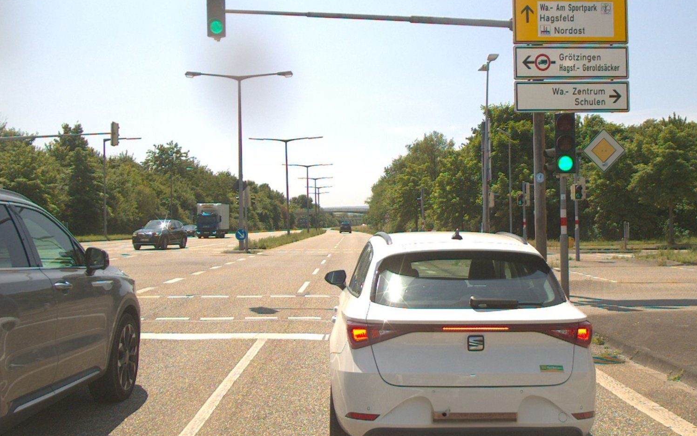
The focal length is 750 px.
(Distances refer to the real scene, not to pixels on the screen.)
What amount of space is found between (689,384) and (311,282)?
1304cm

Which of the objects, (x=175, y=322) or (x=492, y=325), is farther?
(x=175, y=322)

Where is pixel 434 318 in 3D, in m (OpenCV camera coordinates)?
(0.49, 0.54, 4.25)

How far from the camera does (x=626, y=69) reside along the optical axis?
1641cm

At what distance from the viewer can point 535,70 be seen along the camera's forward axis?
16.3 meters

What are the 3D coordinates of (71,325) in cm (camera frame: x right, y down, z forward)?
(-191, 71, 527)

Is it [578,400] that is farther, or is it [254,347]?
[254,347]

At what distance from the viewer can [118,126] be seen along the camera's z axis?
3998 cm

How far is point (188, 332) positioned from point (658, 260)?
20840 mm

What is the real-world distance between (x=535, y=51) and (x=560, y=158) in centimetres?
314

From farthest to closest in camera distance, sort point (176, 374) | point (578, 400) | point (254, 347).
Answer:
1. point (254, 347)
2. point (176, 374)
3. point (578, 400)

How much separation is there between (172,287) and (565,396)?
15141 millimetres

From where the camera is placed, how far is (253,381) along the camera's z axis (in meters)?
7.36

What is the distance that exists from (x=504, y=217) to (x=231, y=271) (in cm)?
3877

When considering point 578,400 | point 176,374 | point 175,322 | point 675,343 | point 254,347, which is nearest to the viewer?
point 578,400

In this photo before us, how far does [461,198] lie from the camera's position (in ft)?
209

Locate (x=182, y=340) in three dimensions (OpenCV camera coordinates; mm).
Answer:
(-2186, 1534, 9982)

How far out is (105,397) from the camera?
636 centimetres

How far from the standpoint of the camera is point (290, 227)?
69.9 m

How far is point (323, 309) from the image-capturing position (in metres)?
13.6

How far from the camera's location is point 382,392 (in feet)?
14.1

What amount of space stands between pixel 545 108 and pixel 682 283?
5.59 m

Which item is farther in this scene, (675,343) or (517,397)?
(675,343)
